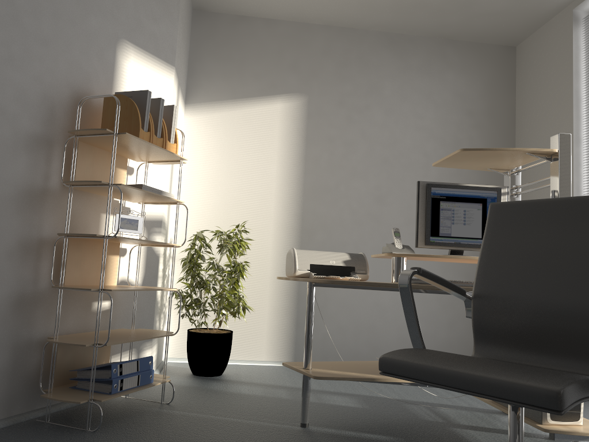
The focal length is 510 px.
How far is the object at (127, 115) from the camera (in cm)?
270.6
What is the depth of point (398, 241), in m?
2.783
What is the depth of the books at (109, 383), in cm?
260.7
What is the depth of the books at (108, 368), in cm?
261.6
